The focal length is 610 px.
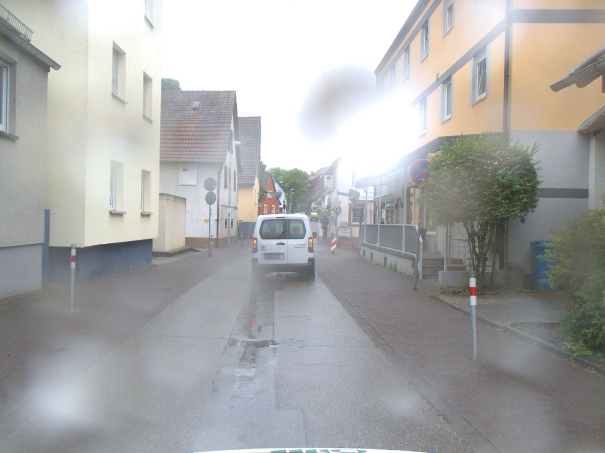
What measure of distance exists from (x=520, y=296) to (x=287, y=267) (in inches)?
239

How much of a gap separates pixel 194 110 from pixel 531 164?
30861 millimetres

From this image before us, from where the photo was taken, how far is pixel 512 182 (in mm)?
12105

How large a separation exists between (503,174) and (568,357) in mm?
6116

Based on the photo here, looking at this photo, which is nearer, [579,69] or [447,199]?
[579,69]

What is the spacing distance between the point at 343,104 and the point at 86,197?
75.9ft

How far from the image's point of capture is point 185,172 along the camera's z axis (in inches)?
1496

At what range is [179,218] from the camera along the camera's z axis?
29418 millimetres

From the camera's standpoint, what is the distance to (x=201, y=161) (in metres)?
37.4

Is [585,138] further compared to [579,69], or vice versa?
[585,138]

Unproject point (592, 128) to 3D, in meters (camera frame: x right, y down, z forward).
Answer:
(6.37, -2.06, 13.60)

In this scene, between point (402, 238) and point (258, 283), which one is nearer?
point (258, 283)

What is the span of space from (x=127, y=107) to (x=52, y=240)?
4.54 meters

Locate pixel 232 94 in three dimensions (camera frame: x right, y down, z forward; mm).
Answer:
(-4730, -8491, 41010)

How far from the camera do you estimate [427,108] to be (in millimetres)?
22401

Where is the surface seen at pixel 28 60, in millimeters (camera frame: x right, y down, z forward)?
(-5081, -2946, 11181)

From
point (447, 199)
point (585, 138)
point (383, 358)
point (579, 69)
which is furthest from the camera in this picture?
point (585, 138)

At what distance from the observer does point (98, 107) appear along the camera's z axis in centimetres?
1384

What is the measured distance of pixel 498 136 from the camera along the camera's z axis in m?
12.8

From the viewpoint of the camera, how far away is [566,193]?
14.1 meters

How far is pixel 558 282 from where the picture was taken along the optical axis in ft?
24.1

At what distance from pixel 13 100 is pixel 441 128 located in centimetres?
1381

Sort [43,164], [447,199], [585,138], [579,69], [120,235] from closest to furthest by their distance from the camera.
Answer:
[579,69] < [43,164] < [447,199] < [585,138] < [120,235]
